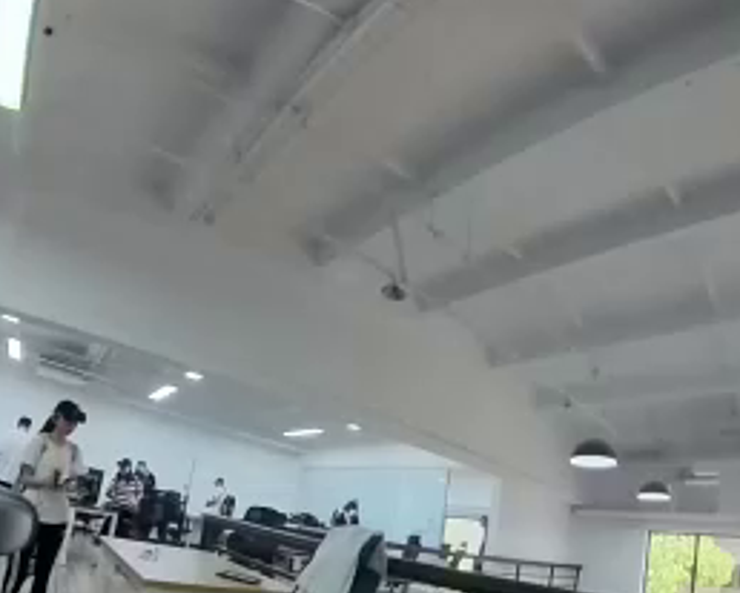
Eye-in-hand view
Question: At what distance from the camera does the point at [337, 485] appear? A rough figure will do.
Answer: ~18 feet

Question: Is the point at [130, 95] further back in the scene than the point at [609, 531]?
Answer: no

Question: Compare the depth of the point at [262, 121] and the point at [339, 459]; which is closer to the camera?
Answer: the point at [262, 121]

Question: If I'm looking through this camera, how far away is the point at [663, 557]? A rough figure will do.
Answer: ~16 feet

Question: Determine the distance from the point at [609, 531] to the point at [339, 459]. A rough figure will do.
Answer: ~14 feet

